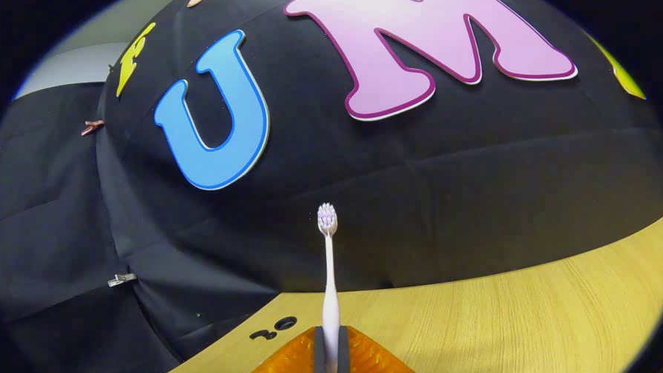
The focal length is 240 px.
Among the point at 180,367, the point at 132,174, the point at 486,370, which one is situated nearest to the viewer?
the point at 486,370

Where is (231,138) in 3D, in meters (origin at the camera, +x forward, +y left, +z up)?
(0.389, 0.172, 0.101)

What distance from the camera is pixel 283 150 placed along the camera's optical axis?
14.71 inches

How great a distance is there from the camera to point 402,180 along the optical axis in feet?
1.089

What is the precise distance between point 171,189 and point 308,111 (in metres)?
0.438

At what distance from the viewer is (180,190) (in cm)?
50.7

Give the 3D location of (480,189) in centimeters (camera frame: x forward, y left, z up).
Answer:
(29.3, -21.1, 0.4)

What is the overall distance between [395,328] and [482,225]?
0.754ft

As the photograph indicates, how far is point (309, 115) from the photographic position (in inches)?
13.19

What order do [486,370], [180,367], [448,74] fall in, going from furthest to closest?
[180,367] > [448,74] > [486,370]

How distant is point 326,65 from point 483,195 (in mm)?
300

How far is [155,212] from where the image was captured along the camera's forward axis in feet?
1.903

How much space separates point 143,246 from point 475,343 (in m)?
0.912

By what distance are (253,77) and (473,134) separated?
33.6 cm

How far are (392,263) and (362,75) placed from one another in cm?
35.8

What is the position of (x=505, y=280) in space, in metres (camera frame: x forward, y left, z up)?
(0.299, -0.305, -0.164)

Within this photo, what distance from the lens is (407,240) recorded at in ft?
1.231

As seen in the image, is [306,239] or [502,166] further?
[306,239]

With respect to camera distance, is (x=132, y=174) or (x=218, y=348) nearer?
(x=218, y=348)

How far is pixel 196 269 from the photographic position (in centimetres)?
57.0

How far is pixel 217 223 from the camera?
509mm

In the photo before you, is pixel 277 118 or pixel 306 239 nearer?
pixel 277 118

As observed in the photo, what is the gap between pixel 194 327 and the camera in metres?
0.540
